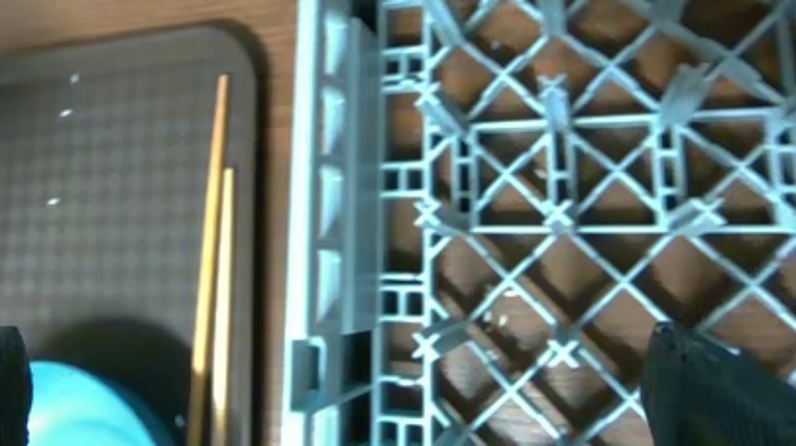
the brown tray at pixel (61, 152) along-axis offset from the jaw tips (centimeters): 34.1
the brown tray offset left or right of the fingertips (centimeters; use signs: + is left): +20.4
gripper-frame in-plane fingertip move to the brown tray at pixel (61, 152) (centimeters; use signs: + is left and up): (+20.4, -12.3)
